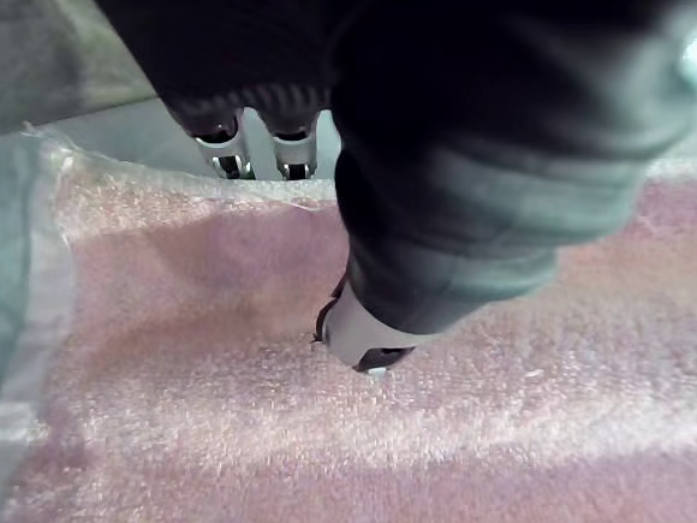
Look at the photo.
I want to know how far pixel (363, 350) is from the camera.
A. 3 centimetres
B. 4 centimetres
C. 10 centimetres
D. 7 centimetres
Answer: C.
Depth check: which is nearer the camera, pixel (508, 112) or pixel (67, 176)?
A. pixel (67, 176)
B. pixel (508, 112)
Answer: B.
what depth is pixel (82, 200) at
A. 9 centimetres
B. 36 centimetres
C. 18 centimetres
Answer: C.
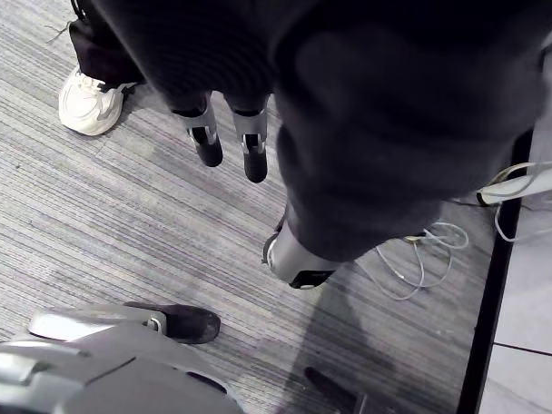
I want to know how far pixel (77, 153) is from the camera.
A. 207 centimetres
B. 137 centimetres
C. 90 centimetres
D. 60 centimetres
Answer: D.
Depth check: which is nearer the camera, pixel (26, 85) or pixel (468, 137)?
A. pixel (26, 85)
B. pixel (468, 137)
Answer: B.
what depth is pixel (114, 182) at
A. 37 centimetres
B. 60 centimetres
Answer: B.
